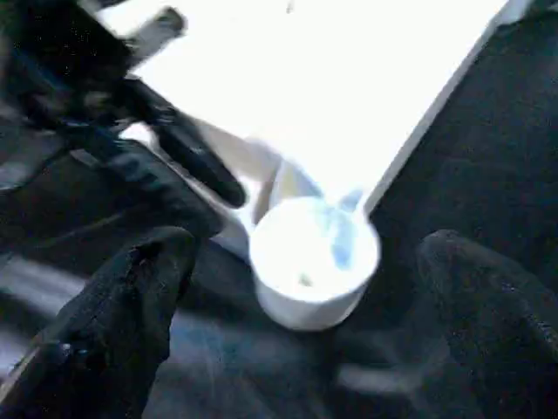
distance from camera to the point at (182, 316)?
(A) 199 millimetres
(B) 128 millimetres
(A)

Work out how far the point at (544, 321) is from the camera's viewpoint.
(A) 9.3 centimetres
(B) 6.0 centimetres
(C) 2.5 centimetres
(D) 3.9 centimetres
(B)

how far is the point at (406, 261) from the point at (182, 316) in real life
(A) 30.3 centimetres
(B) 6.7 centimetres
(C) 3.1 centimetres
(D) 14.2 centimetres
(D)

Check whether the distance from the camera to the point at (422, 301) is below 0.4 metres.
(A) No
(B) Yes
(B)

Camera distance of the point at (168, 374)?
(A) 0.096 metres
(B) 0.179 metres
(B)

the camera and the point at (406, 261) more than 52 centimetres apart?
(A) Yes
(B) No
(B)

